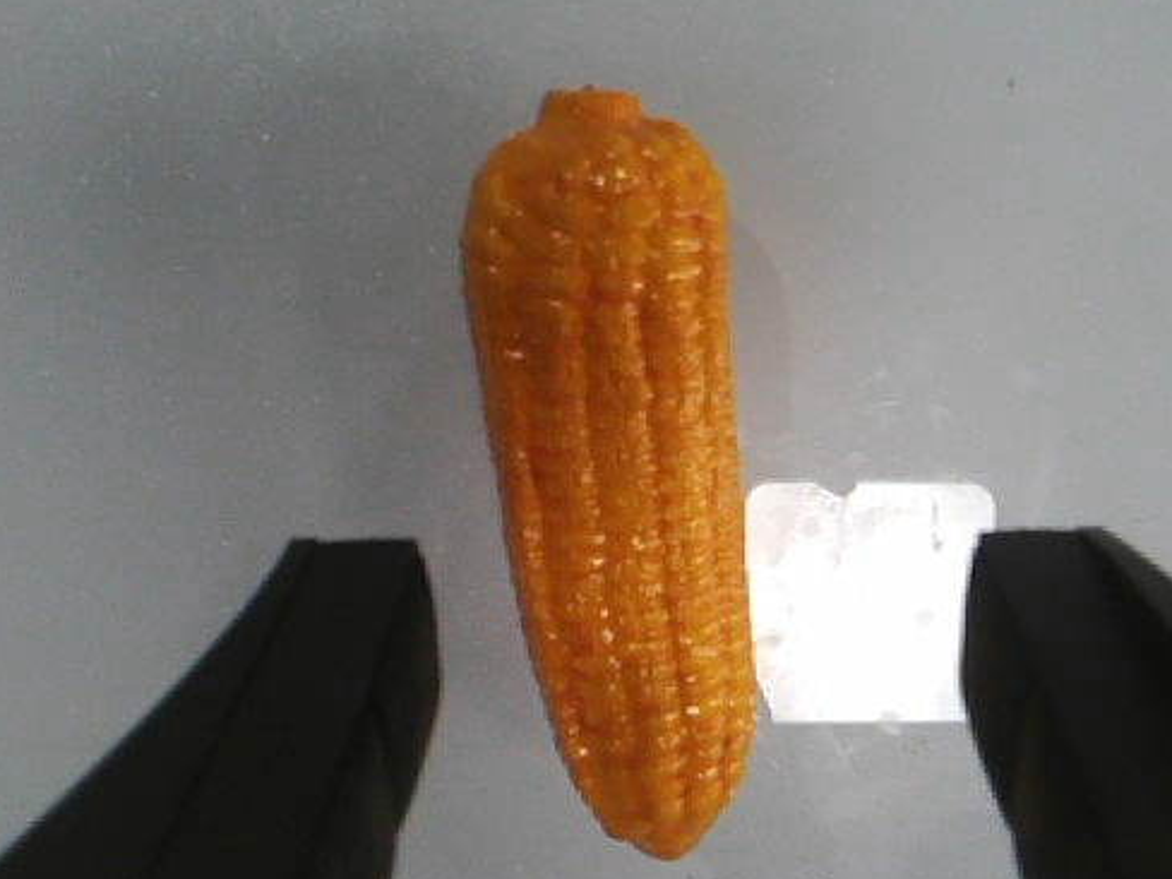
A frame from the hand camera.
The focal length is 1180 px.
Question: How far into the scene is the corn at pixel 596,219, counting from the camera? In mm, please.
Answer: 185 millimeters.

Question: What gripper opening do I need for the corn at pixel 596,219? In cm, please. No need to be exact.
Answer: 4 centimeters.

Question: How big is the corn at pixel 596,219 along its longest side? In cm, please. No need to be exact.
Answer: 13 centimeters.

